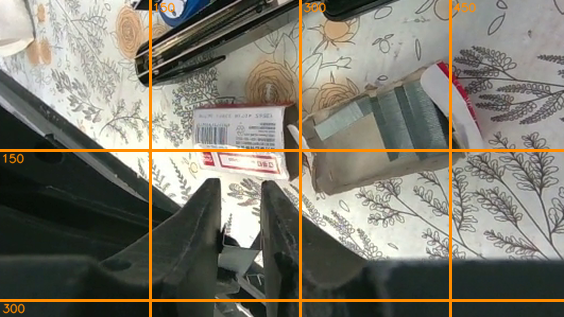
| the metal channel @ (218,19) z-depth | 0.206 m |
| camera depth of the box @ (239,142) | 0.224 m |
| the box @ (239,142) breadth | 0.037 m |
